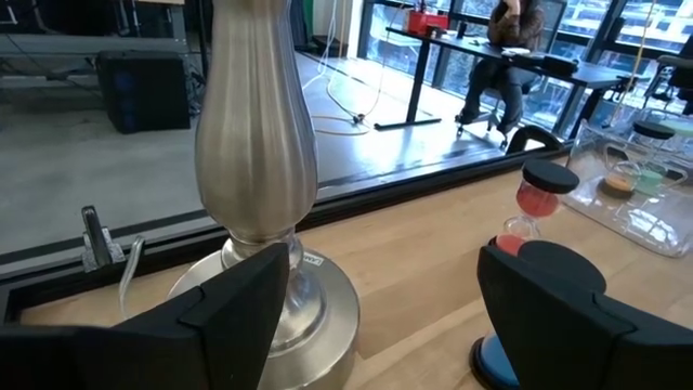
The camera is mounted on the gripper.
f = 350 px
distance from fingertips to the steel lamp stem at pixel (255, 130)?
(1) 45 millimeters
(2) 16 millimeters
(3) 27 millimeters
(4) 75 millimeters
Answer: 4
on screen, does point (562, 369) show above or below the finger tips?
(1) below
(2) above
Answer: 1
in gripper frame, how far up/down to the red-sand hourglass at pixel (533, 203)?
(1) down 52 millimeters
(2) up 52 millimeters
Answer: 1
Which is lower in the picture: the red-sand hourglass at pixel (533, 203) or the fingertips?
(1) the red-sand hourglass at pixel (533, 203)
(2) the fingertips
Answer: 2
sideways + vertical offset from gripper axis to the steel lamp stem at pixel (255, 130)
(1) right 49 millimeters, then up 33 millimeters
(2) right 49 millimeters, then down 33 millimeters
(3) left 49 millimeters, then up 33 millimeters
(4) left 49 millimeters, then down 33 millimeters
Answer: 3
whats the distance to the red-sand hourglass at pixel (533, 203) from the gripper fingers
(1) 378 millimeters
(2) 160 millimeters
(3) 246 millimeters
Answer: 3
